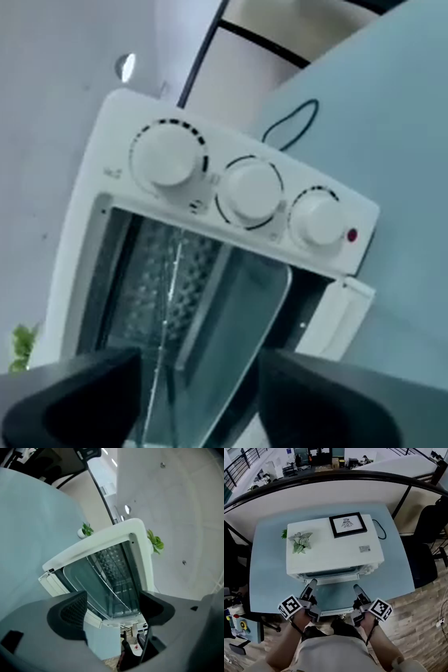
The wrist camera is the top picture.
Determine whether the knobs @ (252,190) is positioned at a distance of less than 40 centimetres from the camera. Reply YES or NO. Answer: YES
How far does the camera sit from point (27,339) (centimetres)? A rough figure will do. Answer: Approximately 24 centimetres
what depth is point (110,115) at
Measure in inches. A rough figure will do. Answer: Approximately 6 inches
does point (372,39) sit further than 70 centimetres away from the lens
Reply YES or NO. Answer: NO
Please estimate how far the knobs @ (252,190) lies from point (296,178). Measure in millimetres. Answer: Approximately 44 millimetres
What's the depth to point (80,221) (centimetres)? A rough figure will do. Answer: Approximately 15 centimetres
